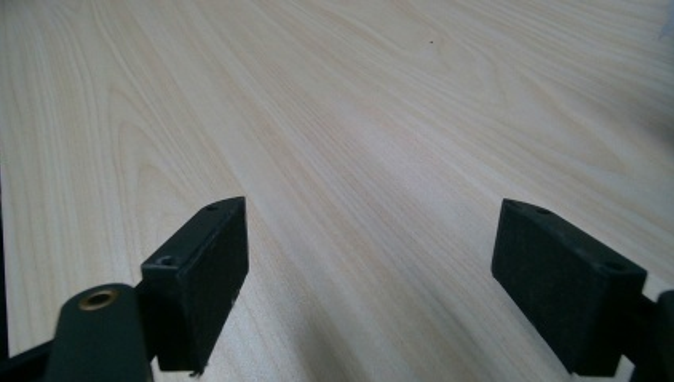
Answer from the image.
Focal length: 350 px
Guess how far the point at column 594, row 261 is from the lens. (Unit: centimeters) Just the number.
6.4
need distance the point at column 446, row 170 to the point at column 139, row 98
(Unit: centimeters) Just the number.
18.6
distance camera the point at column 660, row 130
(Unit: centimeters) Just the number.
15.1
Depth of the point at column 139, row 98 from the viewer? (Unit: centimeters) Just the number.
21.3
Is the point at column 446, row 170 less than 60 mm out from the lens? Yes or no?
no
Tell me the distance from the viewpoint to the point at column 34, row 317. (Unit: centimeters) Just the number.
13.6
